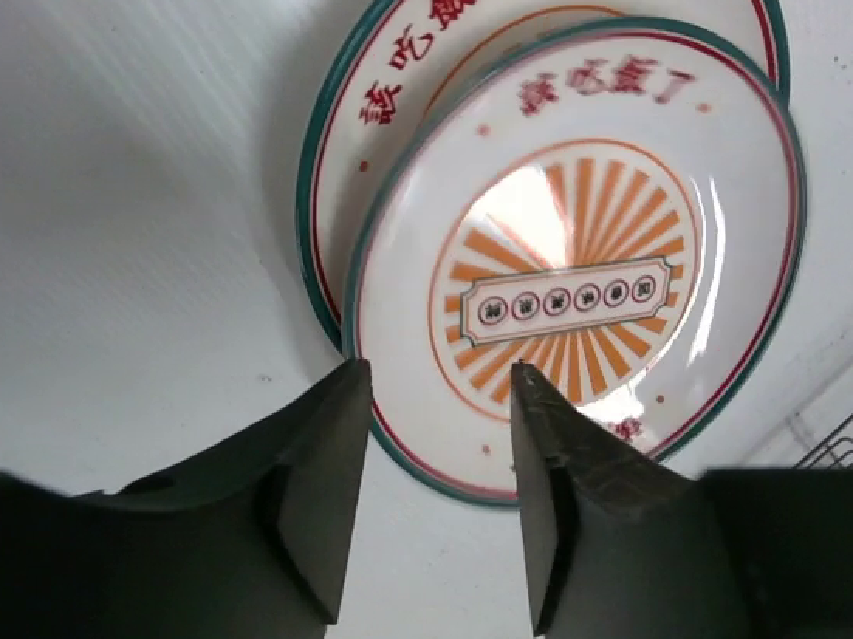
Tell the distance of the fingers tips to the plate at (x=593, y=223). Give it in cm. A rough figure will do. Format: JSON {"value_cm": 11}
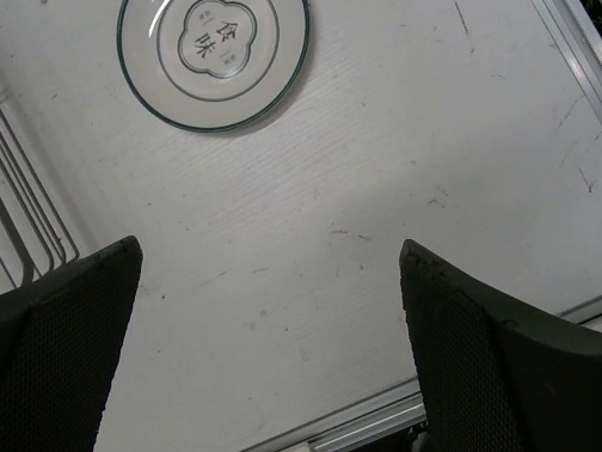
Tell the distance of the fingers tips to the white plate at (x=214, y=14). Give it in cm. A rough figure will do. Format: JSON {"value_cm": 34}
